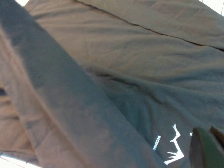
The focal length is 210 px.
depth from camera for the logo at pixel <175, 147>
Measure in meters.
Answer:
0.336 m
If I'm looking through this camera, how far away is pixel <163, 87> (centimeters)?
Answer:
39.5 cm
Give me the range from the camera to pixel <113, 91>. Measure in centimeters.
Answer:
40.5 cm
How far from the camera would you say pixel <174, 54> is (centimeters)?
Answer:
43.7 cm
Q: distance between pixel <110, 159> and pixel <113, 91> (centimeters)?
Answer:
14.1 cm
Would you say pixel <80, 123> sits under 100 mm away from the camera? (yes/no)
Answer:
No
